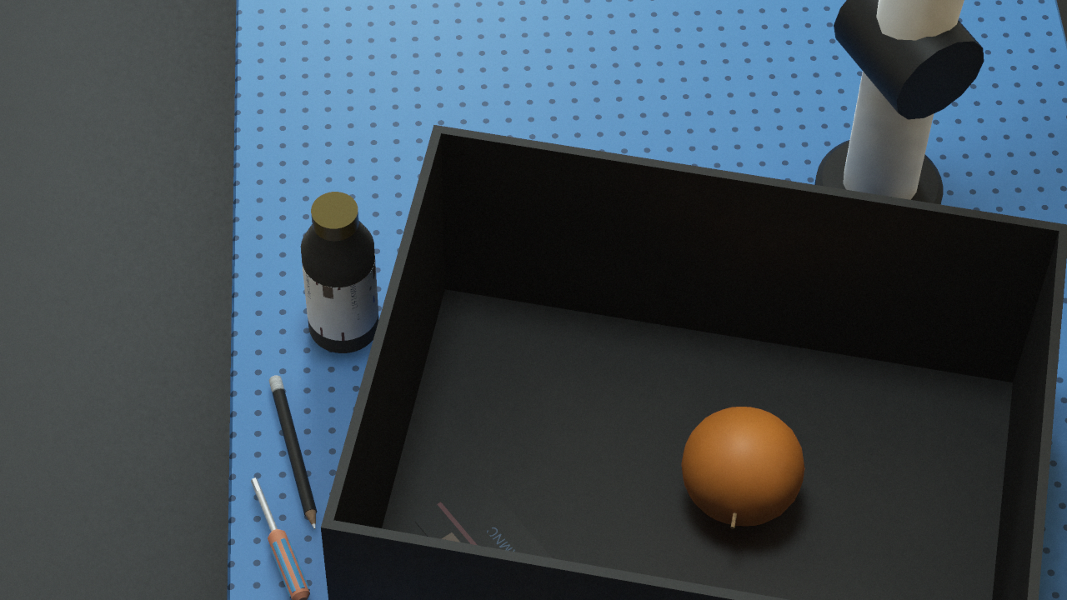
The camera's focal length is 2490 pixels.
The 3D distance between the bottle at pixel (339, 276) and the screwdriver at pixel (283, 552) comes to 0.6ft.
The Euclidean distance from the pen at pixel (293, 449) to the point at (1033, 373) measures 1.6ft.
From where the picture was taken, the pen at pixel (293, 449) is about 5.3ft away.
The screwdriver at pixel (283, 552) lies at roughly 5.2ft from the camera.
